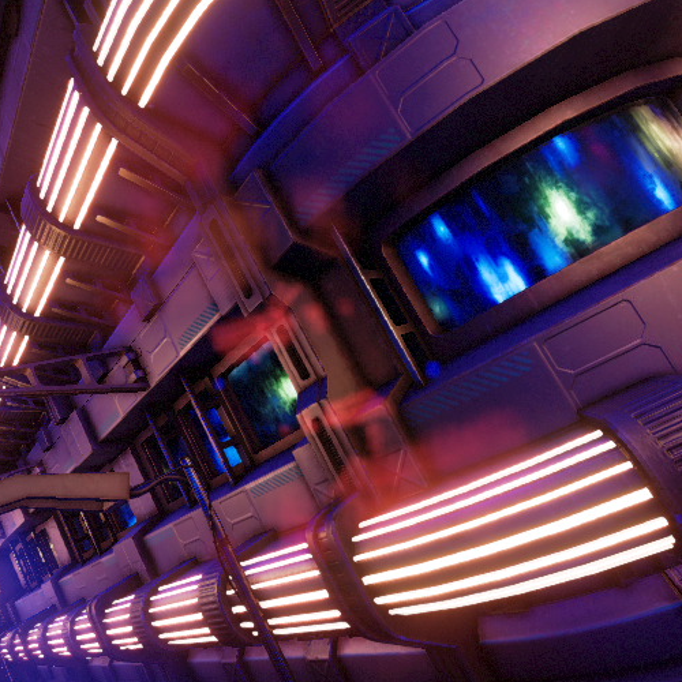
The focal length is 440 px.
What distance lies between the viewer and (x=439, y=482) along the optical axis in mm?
3367

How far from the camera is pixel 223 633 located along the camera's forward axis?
3.86 m

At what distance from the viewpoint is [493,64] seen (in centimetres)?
333

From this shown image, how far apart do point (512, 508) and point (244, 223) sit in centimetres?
310

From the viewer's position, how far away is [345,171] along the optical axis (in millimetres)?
3581

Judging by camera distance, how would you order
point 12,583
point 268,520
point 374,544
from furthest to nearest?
point 12,583 > point 268,520 > point 374,544

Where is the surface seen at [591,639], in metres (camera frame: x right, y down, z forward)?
(1.79, 2.15, 3.10)

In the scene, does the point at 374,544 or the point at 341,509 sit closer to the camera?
the point at 374,544

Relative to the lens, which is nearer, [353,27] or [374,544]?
[374,544]

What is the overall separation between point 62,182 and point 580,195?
4.84 meters

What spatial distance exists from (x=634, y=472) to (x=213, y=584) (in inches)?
141

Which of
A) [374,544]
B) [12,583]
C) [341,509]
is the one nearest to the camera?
[374,544]

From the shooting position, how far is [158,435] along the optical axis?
5959 mm

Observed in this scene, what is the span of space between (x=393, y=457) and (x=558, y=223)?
2.37 m

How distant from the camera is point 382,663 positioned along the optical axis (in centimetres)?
399

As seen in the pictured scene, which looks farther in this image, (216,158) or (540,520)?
(216,158)

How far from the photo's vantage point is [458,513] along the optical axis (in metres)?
2.68

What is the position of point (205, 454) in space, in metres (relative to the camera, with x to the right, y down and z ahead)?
(-2.03, 1.71, 6.22)

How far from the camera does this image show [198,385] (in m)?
5.85

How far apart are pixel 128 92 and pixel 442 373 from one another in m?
3.58

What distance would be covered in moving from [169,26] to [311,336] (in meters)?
2.65

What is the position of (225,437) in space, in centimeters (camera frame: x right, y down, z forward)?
(-165, 138, 597)

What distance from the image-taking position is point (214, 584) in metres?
3.90
